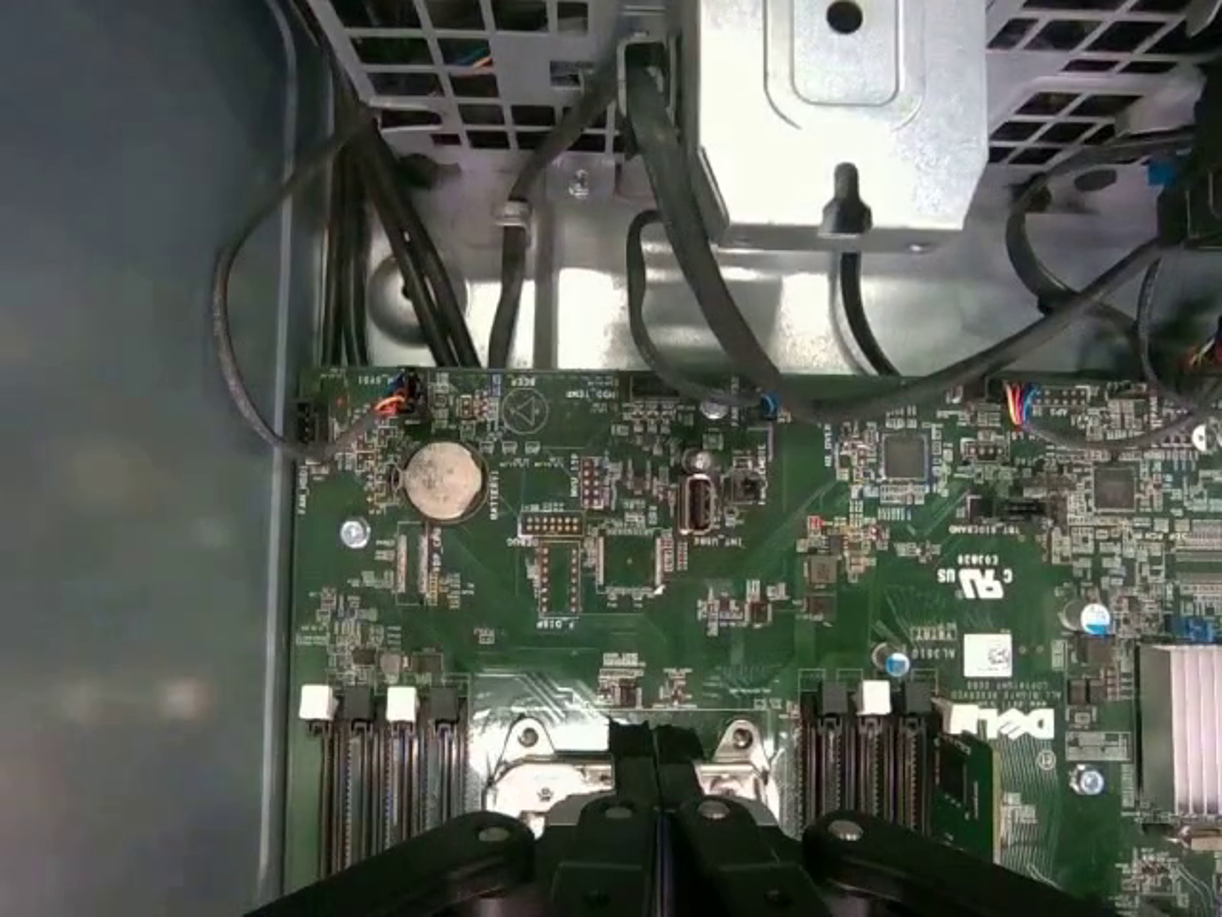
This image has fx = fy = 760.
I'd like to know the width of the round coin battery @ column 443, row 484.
2 cm
